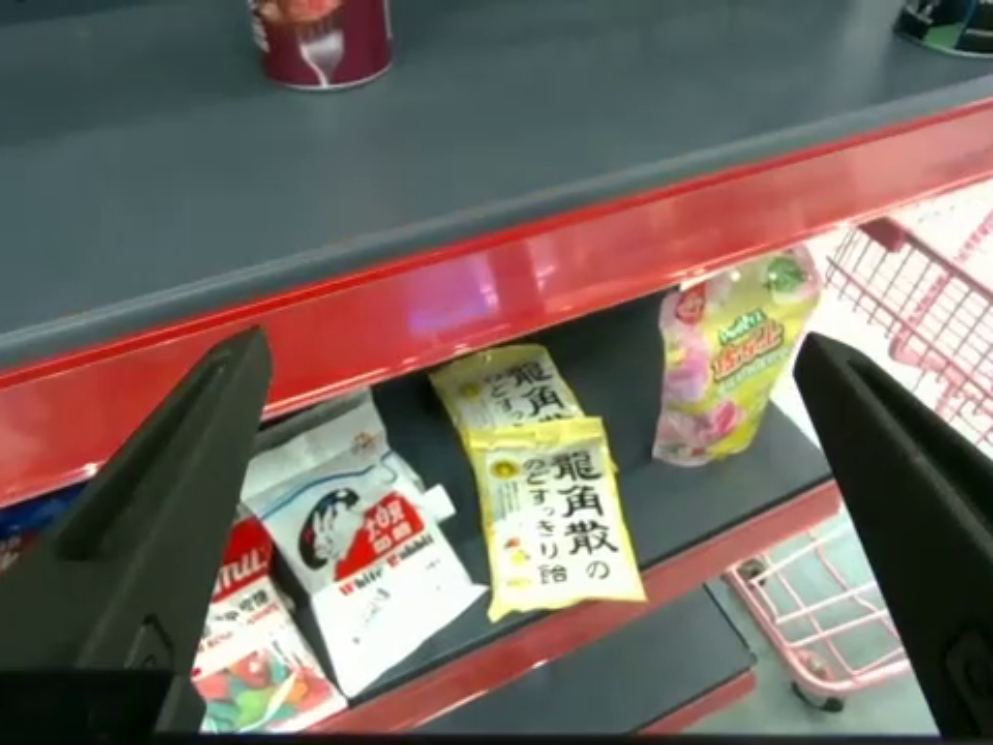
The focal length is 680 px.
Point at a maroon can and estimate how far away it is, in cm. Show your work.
Location: (319, 38)
Opposite edges: (259, 45), (389, 45)
Span in the image = 389 − 259 = 130 px
True span ≈ 6.0 cm
Distance from the camera = focal length × true span ÷ span in the image = 680 × 6.0 ÷ 130 = 31.4 cm
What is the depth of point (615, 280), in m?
0.270
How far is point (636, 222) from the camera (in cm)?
26.4
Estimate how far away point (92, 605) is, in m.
0.072
